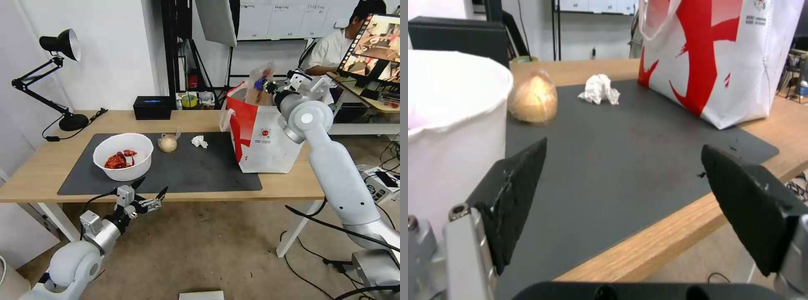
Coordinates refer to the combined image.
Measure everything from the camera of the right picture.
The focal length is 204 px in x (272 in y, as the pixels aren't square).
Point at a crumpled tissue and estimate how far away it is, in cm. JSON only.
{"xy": [598, 89], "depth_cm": 45.5}
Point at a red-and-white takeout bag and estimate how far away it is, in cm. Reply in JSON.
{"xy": [725, 54], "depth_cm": 37.3}
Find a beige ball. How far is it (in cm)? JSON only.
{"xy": [533, 97], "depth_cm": 35.0}
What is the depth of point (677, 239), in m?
0.214
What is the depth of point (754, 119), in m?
0.468
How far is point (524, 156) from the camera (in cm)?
10.2
